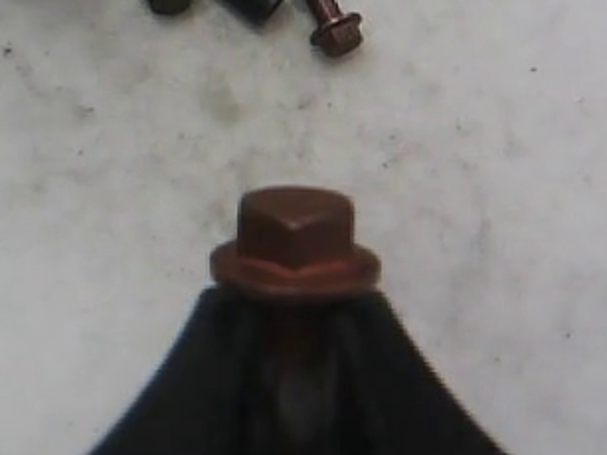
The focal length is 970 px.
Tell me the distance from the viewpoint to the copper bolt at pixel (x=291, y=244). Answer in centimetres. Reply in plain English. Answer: The estimated depth of the copper bolt at pixel (x=291, y=244) from the camera is 11.0 centimeters.
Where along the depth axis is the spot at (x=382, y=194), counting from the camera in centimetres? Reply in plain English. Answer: The depth of the spot at (x=382, y=194) is 33.9 centimeters.
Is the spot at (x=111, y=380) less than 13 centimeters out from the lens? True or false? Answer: False.
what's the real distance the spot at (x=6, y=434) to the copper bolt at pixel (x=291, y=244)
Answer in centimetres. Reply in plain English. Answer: In the real scene, the spot at (x=6, y=434) and the copper bolt at pixel (x=291, y=244) are separated by 21.6 centimeters, point to point.
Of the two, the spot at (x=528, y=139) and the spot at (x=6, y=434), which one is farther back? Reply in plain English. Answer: From the camera's viewpoint, the farther of the spot at (x=528, y=139) and the spot at (x=6, y=434) is the spot at (x=528, y=139).
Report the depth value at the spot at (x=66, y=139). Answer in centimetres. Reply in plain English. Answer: From where the picture was taken, the spot at (x=66, y=139) is about 31.7 centimeters away.
